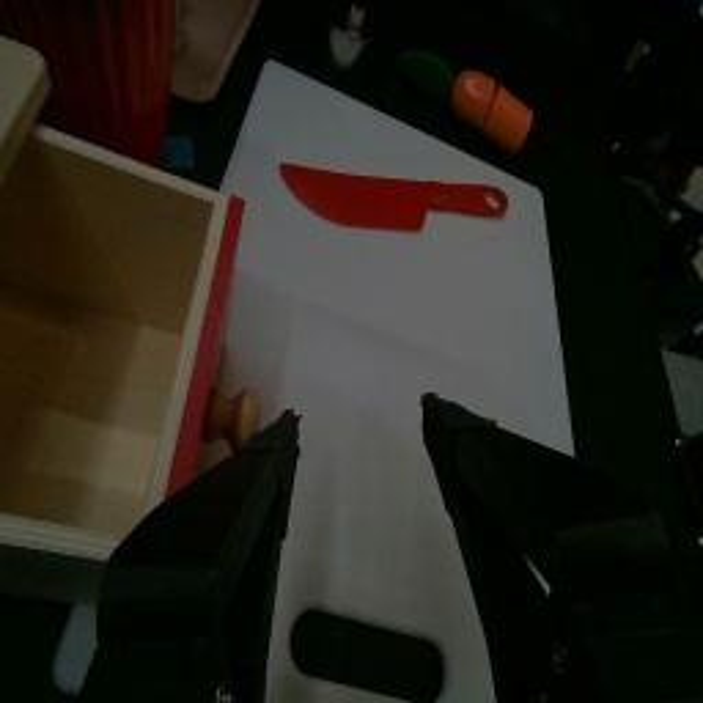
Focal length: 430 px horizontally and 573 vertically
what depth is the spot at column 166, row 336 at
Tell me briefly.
Depth: 22.8 cm.

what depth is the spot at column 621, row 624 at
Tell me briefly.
Depth: 6.9 cm.

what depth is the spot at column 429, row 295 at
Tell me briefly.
Depth: 31.0 cm.

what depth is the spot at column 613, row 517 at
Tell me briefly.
Depth: 7.4 cm.

